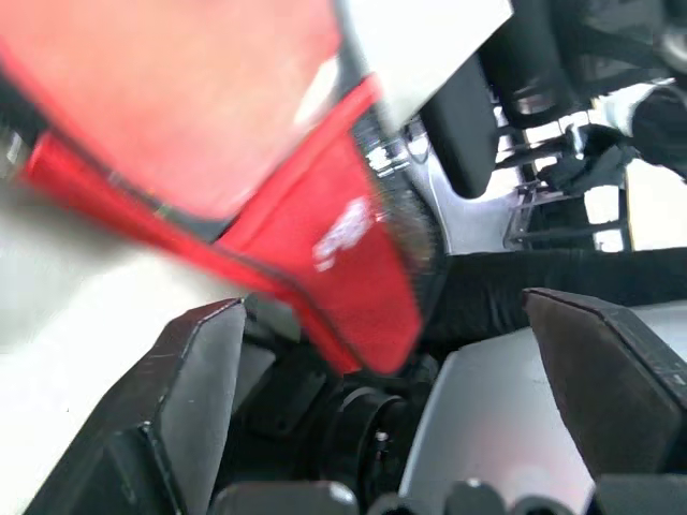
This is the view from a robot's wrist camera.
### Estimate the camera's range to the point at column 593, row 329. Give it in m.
0.079 m

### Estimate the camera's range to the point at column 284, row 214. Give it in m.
0.170 m

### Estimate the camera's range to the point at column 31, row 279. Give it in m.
0.113 m

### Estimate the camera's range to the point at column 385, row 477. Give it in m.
0.243 m

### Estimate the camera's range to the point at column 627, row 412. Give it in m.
0.068 m

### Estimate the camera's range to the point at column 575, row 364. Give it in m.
0.085 m

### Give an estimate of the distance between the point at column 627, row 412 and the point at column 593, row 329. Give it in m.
0.016 m

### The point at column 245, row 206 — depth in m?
0.158 m

